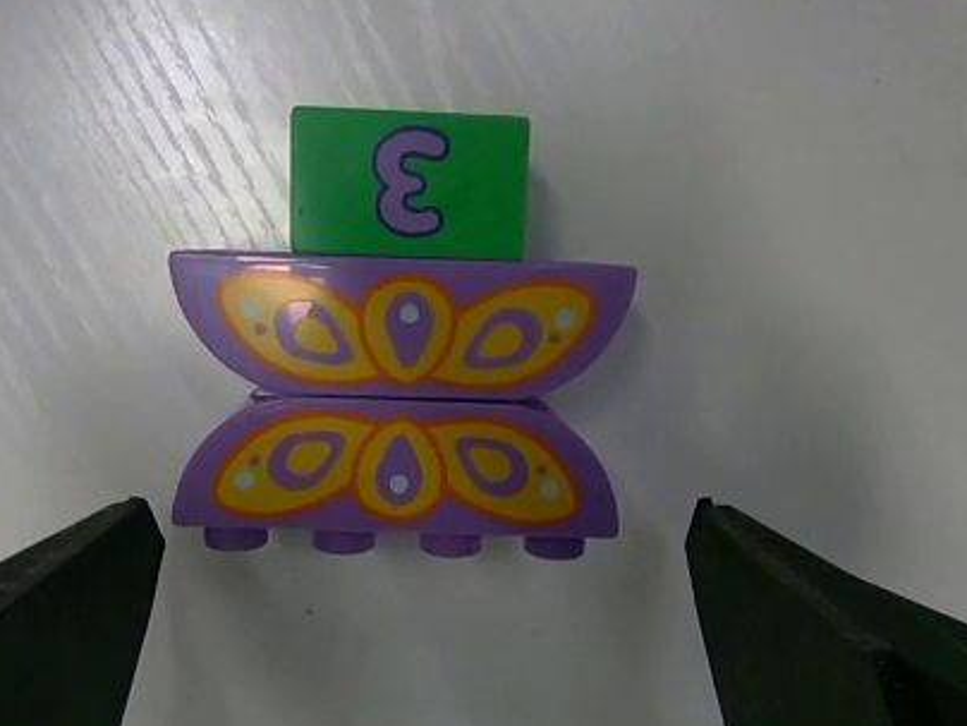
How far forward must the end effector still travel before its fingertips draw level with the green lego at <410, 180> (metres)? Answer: 0.022 m
